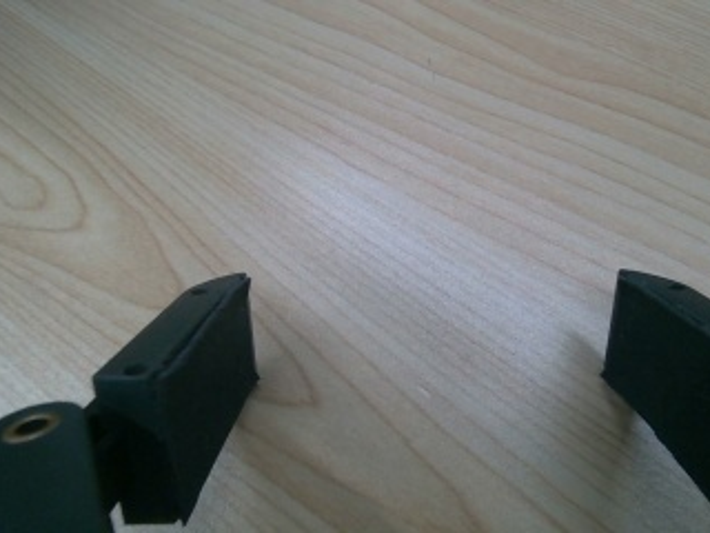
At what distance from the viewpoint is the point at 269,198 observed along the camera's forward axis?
129 mm

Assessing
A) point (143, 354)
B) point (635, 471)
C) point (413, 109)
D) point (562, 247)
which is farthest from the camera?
point (413, 109)

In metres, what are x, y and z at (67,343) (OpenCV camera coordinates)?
(-0.064, 0.017, 0.113)

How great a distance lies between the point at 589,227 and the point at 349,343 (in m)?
0.067

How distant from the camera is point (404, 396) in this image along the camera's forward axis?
102 mm

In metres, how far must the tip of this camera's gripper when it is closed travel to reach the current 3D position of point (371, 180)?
0.037

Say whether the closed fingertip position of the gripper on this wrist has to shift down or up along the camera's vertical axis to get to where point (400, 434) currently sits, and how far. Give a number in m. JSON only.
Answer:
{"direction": "down", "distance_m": 0.028}

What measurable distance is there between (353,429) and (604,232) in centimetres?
7.9

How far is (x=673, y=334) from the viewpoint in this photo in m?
0.069

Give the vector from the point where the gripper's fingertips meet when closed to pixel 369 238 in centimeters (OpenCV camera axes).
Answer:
(-1.4, -1.3, 1.0)

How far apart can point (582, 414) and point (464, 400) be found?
0.025m

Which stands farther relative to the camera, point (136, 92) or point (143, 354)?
point (136, 92)

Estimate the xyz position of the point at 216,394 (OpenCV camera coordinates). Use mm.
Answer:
(-21, 19, 75)

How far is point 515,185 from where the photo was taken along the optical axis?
12.7 centimetres

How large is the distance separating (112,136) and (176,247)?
0.152 ft

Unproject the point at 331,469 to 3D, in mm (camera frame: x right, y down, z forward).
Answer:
(-4, 40, 96)

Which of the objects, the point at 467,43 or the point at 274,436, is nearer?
the point at 274,436

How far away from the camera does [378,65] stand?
6.00 inches

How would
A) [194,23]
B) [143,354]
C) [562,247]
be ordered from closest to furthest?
[143,354], [562,247], [194,23]

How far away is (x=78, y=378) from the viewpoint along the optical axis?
0.356 ft

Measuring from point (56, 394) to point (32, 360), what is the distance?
0.011 meters

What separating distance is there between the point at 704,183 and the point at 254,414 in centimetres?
12.9

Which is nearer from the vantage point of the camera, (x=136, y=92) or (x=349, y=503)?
(x=349, y=503)

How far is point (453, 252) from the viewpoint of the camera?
0.118 meters

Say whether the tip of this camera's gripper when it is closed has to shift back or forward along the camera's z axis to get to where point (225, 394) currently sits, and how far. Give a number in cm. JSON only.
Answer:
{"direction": "back", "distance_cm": 3.2}

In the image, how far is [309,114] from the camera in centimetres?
14.4

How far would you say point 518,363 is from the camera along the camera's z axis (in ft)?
0.339
